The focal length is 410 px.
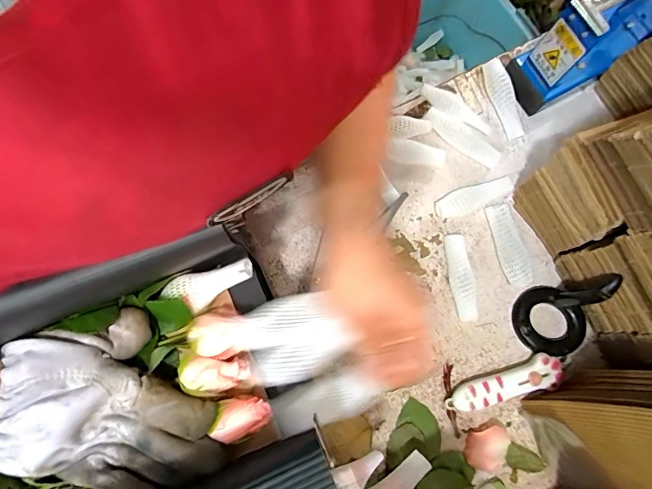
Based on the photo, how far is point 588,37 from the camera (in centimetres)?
37.3

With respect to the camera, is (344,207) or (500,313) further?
(500,313)

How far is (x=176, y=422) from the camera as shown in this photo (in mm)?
270

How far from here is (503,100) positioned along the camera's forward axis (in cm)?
46.9

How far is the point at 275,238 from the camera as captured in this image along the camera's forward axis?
1.418 feet

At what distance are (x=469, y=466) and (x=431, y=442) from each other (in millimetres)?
39

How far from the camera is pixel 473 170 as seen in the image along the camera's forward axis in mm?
462

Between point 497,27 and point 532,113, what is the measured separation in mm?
873

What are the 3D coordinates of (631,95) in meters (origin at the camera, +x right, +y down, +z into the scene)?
(0.325, -0.159, 0.447)

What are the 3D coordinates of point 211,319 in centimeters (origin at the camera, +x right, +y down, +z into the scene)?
(-8.2, 5.4, 29.1)

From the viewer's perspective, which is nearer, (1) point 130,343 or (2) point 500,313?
(1) point 130,343

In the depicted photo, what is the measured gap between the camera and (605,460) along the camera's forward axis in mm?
335

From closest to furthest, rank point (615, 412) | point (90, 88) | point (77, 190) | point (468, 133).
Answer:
point (90, 88)
point (77, 190)
point (615, 412)
point (468, 133)

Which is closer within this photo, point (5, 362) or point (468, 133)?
point (5, 362)

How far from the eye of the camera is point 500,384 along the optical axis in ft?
1.307

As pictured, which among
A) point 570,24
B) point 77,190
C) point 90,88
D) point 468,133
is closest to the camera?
point 90,88

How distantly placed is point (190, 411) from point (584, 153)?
1.186ft

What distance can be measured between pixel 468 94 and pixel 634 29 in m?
0.194

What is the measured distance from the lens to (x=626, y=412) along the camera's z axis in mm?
315

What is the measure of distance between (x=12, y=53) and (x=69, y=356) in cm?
24.9

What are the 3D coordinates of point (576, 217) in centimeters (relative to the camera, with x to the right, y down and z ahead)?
(22.7, -2.5, 37.9)

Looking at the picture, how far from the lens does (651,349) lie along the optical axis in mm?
354

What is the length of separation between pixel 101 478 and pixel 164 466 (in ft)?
0.150
